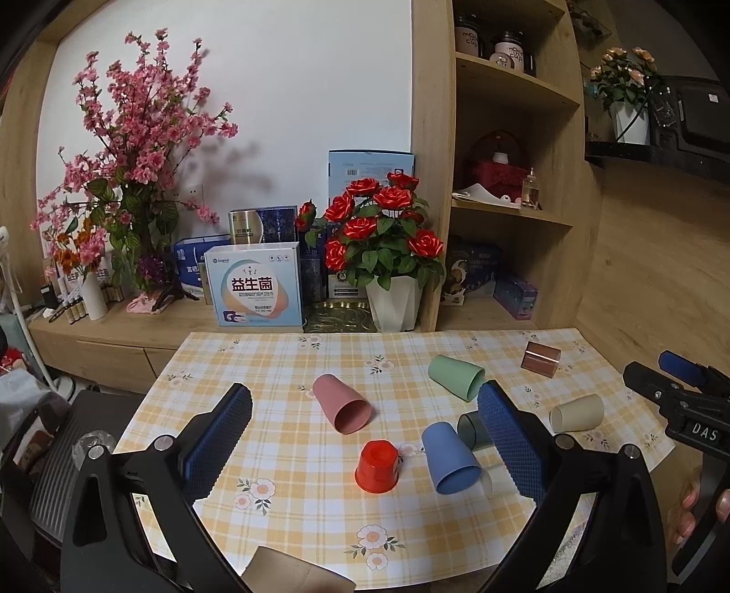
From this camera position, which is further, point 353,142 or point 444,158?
point 353,142

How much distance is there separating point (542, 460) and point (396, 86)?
3.455ft

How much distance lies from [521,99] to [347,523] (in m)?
1.09

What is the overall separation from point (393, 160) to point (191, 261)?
2.593 ft

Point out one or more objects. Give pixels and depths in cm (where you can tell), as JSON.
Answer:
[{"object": "rose pot", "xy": [393, 301], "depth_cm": 71.2}, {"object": "yellow checked table", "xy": [274, 379], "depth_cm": 55.9}, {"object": "white-blue box", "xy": [253, 292], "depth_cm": 75.3}, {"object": "cardboard tube", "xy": [292, 575]}, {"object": "red cup", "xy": [377, 465], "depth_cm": 31.7}]

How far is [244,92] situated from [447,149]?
76.2 centimetres

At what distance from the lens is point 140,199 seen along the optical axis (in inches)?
26.59

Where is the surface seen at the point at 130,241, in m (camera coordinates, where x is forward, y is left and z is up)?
(0.746, 0.845, 0.223)

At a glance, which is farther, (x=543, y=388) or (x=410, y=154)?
(x=410, y=154)

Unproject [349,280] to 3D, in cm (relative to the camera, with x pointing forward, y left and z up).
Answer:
(65.7, 3.1, 5.3)

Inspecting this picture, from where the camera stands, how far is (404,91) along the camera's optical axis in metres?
0.76

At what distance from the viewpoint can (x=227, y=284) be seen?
73.6 cm

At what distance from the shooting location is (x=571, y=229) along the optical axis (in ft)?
2.08

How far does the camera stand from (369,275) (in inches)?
25.93

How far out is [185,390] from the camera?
0.49 metres

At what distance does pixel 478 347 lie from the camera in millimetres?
685

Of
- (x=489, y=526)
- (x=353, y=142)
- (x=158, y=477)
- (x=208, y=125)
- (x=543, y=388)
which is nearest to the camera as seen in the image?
(x=158, y=477)

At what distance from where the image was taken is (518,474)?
0.07 meters
